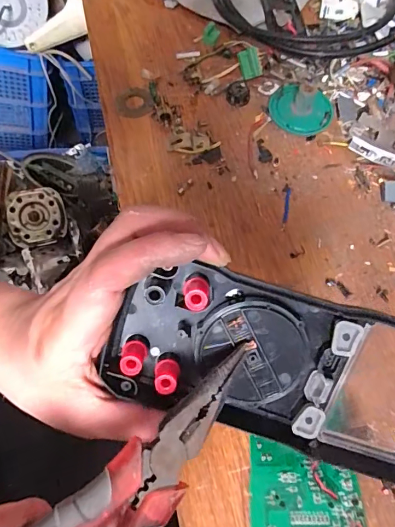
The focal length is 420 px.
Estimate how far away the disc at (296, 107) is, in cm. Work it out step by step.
Opposite edges: (267, 110), (333, 110)
Physical size ≈ 6.9 cm
Apparent size = 333 - 267 = 66 px
Distance from the camera = focal length · physical size / apparent size = 420 · 6.9 / 66 = 43.9 cm
